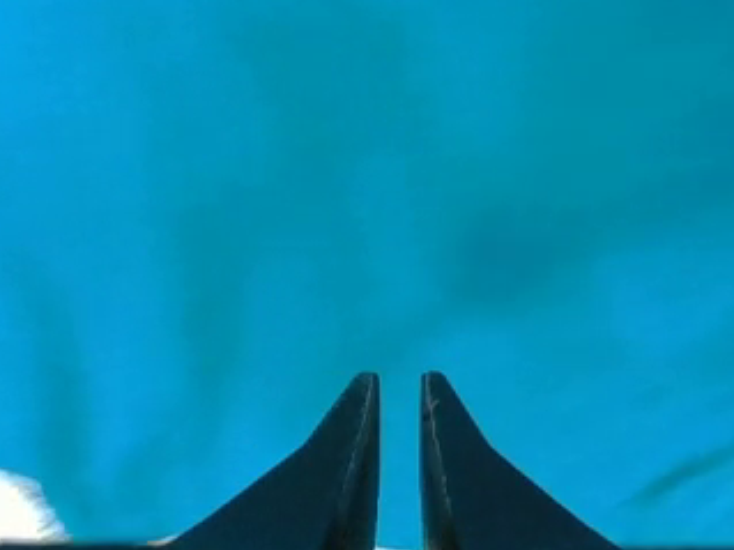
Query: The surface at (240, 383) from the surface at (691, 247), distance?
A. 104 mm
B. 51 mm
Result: A.
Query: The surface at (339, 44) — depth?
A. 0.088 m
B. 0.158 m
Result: B.
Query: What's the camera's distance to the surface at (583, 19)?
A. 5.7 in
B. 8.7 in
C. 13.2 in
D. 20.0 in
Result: A.
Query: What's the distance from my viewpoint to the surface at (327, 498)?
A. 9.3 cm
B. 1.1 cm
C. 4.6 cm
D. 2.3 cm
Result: A.
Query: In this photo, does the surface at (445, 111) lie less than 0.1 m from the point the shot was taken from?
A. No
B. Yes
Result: A.
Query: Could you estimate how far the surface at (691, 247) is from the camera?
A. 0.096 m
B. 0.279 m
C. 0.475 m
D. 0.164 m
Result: D.
